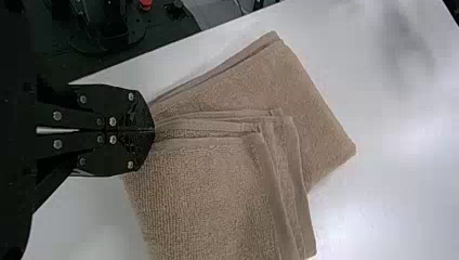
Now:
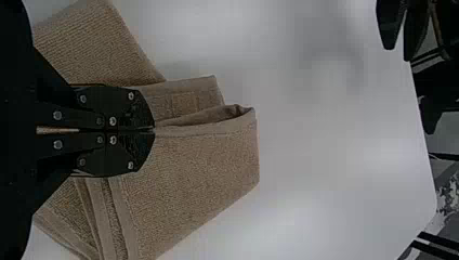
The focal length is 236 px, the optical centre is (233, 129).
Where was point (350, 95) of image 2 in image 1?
[428, 63]
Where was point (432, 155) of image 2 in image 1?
out of view
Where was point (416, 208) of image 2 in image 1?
out of view
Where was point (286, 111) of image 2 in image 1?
[392, 85]
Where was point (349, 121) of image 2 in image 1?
[436, 84]
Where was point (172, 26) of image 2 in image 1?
[306, 38]
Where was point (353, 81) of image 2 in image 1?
[426, 51]
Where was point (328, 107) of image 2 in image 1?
[418, 76]
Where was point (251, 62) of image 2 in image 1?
[358, 52]
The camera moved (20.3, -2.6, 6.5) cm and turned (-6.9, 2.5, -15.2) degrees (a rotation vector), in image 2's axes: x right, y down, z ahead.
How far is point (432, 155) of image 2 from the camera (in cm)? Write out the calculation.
Match in image 1: out of view, so can't triangulate
Depth by eye ≈ 143.0 cm
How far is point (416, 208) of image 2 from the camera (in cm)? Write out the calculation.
Match in image 1: out of view, so can't triangulate
Depth by eye ≈ 53.2 cm
